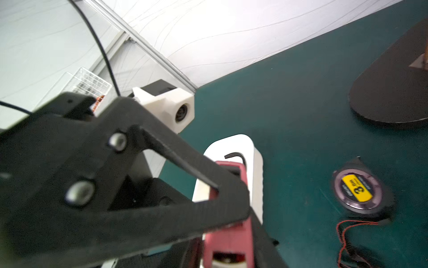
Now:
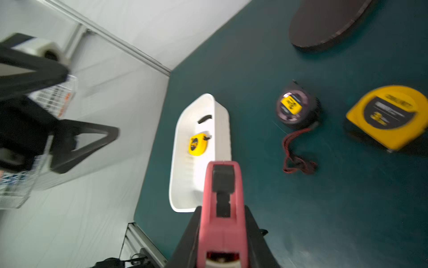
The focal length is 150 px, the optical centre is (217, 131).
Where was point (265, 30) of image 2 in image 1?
[314, 81]
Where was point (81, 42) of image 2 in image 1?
[121, 48]
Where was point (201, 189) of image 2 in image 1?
hidden
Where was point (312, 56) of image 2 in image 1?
[378, 130]
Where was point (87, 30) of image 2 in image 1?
[129, 38]
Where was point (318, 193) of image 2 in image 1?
out of view
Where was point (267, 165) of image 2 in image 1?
[310, 243]
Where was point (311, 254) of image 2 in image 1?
out of view
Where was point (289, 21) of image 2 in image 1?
[347, 80]
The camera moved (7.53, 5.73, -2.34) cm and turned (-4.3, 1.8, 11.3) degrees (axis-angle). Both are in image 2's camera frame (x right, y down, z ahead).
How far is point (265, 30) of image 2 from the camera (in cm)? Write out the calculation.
Match in image 1: (314, 81)
Lens distortion: small, but non-square pixels can throw off triangulation
Depth by eye ~ 39.2 cm
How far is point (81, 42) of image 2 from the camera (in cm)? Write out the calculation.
Match in image 1: (121, 48)
Lens distortion: small, but non-square pixels can throw off triangulation
Depth by eye ~ 61.2 cm
